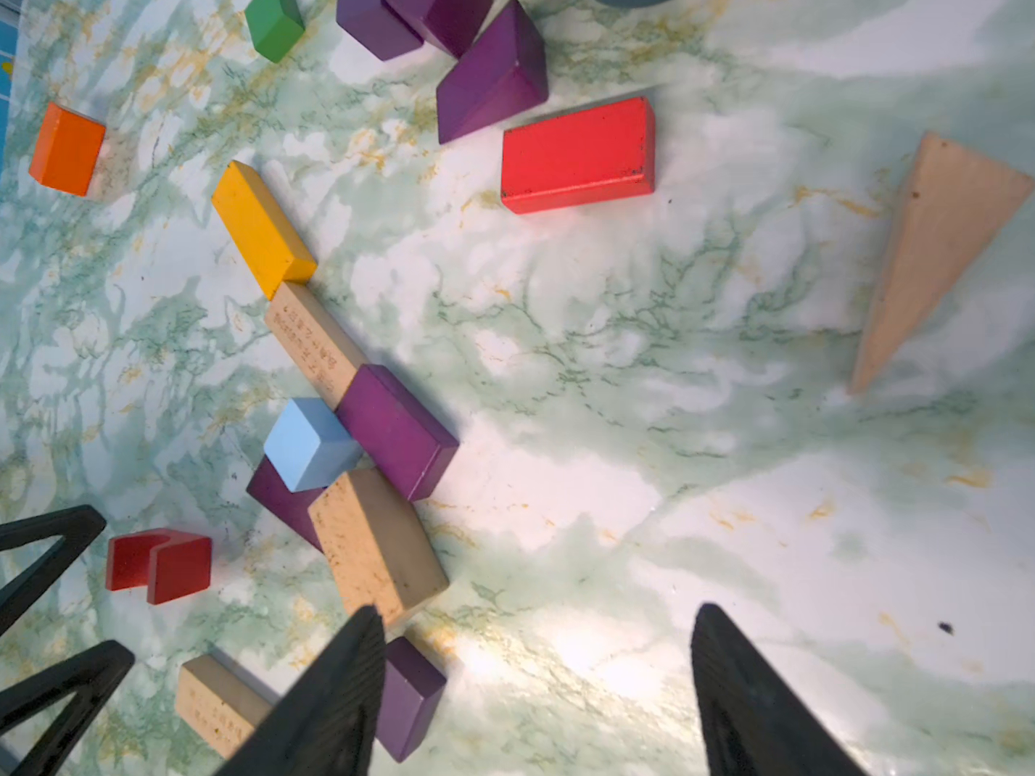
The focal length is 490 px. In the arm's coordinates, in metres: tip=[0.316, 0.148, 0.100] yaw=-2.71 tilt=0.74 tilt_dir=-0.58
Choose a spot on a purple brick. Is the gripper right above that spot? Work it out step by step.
Purple brick: pixel (495, 82)
Going straight down, the gripper lands at: (637, 542)
Gap right in the image ≈ -0.048 m
Gap up in the image ≈ 0.168 m
Image right, in the arm's axes = (cos(yaw), sin(yaw)) = (cos(-2.71), sin(-2.71)) = (-0.908, -0.418)
Image up, in the arm's axes = (-sin(yaw), cos(yaw)) = (0.418, -0.908)
Move = gap right × image right + gap up × image up = -0.048 × (-0.908, -0.418) + 0.168 × (0.418, -0.908) = (0.114, -0.132) m
Goal = tip + move = (0.316, 0.148) + (0.114, -0.132) = (0.430, 0.016) m
Distance to move = √(0.114² + (-0.132)²) = 0.174 m
Lined up (within 0.02 m)? 0.174 ≥ 0.02, so no
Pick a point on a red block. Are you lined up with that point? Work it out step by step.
Red block: pixel (582, 157)
Going straight down, the gripper lands at: (637, 542)
Gap right in the image ≈ -0.013 m
Gap up in the image ≈ 0.132 m
Image right, in the arm's axes = (cos(yaw), sin(yaw)) = (cos(-2.71), sin(-2.71)) = (-0.908, -0.418)
Image up, in the arm's axes = (-sin(yaw), cos(yaw)) = (0.418, -0.908)
Move = gap right × image right + gap up × image up = -0.013 × (-0.908, -0.418) + 0.132 × (0.418, -0.908) = (0.067, -0.114) m
Goal = tip + move = (0.316, 0.148) + (0.067, -0.114) = (0.383, 0.034) m
Distance to move = √(0.067² + (-0.114)²) = 0.132 m
Lined up (within 0.02 m)? 0.132 ≥ 0.02, so no
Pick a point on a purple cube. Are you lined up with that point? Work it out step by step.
Purple cube: pixel (384, 417)
Going straight down, the gripper lands at: (637, 542)
Gap right in the image ≈ -0.108 m
Gap up in the image ≈ 0.042 m
Image right, in the arm's axes = (cos(yaw), sin(yaw)) = (cos(-2.71), sin(-2.71)) = (-0.908, -0.418)
Image up, in the arm's axes = (-sin(yaw), cos(yaw)) = (0.418, -0.908)
Move = gap right × image right + gap up × image up = -0.108 × (-0.908, -0.418) + 0.042 × (0.418, -0.908) = (0.116, 0.007) m
Goal = tip + move = (0.316, 0.148) + (0.116, 0.007) = (0.432, 0.155) m
Distance to move = √(0.116² + 0.007²) = 0.116 m
Lined up (within 0.02 m)? 0.116 ≥ 0.02, so no
